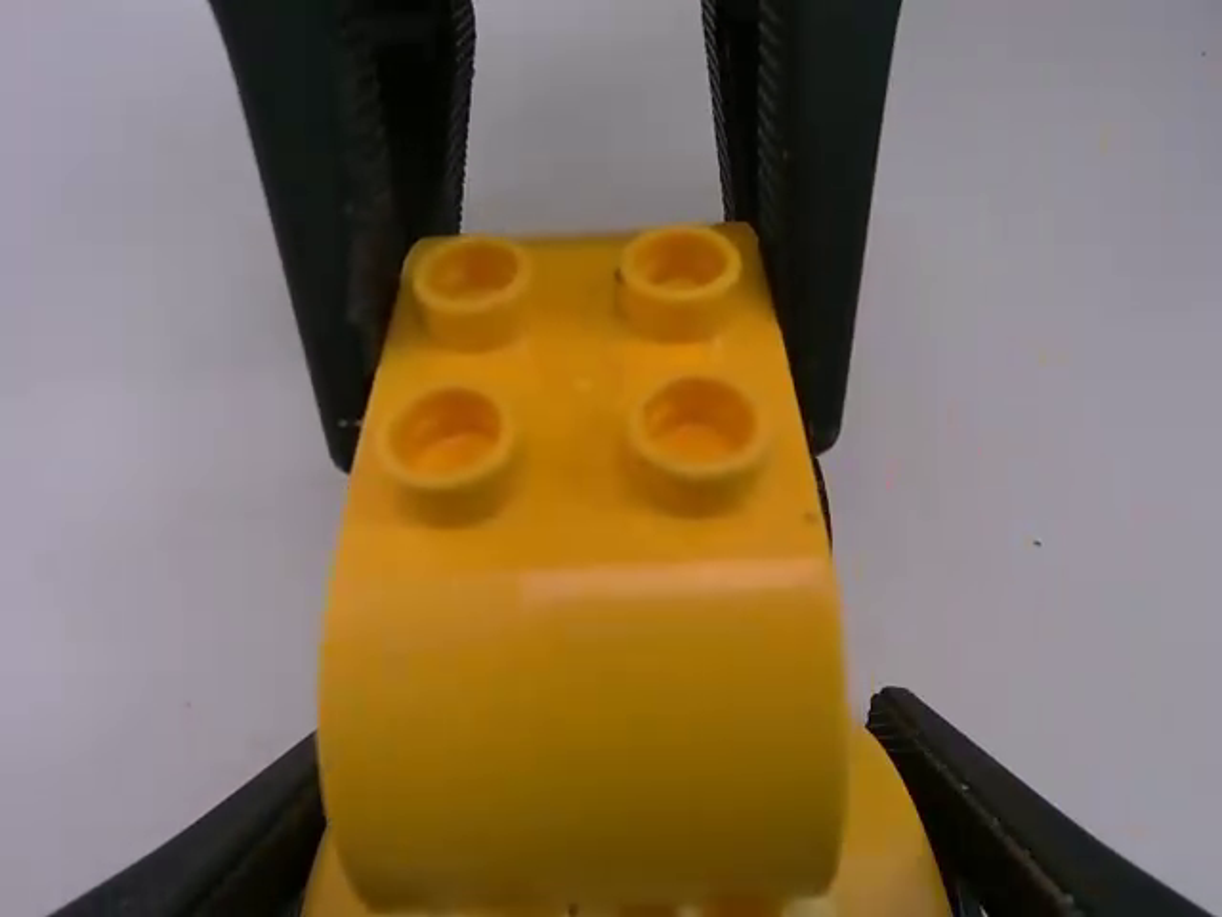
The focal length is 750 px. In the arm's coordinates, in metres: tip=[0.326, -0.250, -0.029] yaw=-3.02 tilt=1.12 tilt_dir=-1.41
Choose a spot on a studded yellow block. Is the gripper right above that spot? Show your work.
Studded yellow block: at (575, 554)
Going straight down, the gripper lands at: (631, 736)
Gap right in the picture ~ 0.000 m
Gap up in the picture ~ -0.006 m, after correcting for the viewing angle (in raw pixels, the point is above the landing spot)
Picture right, in the arm's axes = (cos(yaw), sin(yaw)) = (cos(-3.02), sin(-3.02)) = (-0.993, -0.121)
Picture up, in the arm's axes = (-sin(yaw), cos(yaw)) = (0.121, -0.993)
Move = gap right * picture right + gap up * picture up = 0.000 * (-0.993, -0.121) + (-0.006) * (0.121, -0.993) = (-0.001, 0.006) m
Target = tip + move = (0.326, -0.250) + (-0.001, 0.006) = (0.325, -0.244) m
Length of the move = sqrt((-0.001)**2 + 0.006**2) = 0.006 m
Lined up (within 0.02 m)? 0.006 < 0.02, so yes
